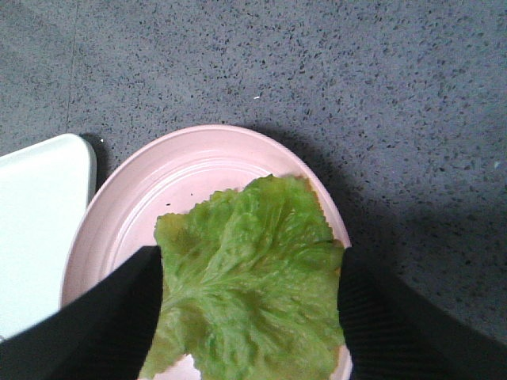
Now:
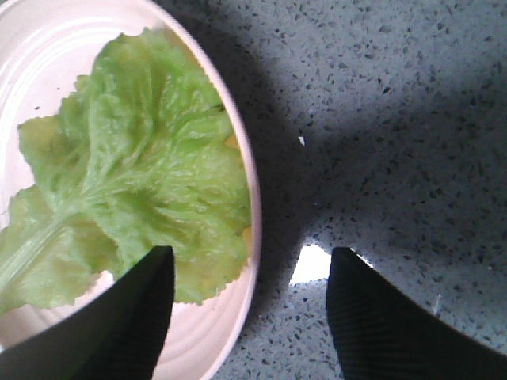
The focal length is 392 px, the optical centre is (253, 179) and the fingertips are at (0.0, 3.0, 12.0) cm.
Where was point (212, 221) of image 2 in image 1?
[308, 333]
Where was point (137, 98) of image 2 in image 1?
[268, 220]
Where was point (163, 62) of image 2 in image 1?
[294, 199]
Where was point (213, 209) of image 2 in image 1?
[310, 323]
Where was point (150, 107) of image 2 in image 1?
[274, 228]
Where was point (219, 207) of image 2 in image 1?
[316, 323]
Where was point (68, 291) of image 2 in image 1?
[153, 366]
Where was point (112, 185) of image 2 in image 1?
[228, 282]
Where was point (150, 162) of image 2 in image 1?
[263, 271]
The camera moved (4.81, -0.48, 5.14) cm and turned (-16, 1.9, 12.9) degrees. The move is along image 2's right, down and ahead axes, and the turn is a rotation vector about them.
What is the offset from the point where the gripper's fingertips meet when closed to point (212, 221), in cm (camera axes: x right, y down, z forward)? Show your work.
In image 1: (308, 333)
Lens distortion: small
Without the rotation = (308, 333) rotated by (16, -1.9, -12.9) degrees = (311, 203)
Shift in x = 311 - 212 = 99 px
Pixels from centre = 311 - 253 = 58 px
Depth = (focal length × move right - pixels from centre × move ahead) / shift = (392 × 4.81 - 58 × 5.14) / 99 = (1885.52 - 298.12) / 99 = 1587.4 / 99 = 16.0 cm
Right of the camera = (x - centre x) × depth / focal length = (212 - 253) × 16.0 / 392 = -1.7 cm
Down from the camera = (y - centre y) × depth / focal length = (221 - 179) × 16.0 / 392 = 1.7 cm
Offset = (right, down, depth) - fingertips = (-1.7, 1.7, 16.0) - (0.0, 3.0, 12.0) = (-1.7, -1.3, 4.0) cm
If I closed now, would that point be between the fingertips? no
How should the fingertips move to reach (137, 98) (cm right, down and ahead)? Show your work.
In image 1: (268, 220)
Lens distortion: small
Without the rotation = (268, 220) rotated by (16, -1.9, -12.9) degrees = (252, 108)
Shift in x = 252 - 137 = 115 px
Pixels from centre = 252 - 253 = -1 px
Depth = (focal length × move right - pixels from centre × move ahead) / shift = (392 × 4.81 - (-1) × 5.14) / 115 = (1885.52 - (-5.14)) / 115 = 1890.66 / 115 = 16.4 cm
Right of the camera = (x - centre x) × depth / focal length = (137 - 253) × 16.4 / 392 = -4.9 cm
Down from the camera = (y - centre y) × depth / focal length = (98 - 179) × 16.4 / 392 = -3.4 cm
Offset = (right, down, depth) - fingertips = (-4.9, -3.4, 16.4) - (0.0, 3.0, 12.0) = (-4.9, -6.4, 4.4) cm
If I closed now, would that point be between the fingertips? no
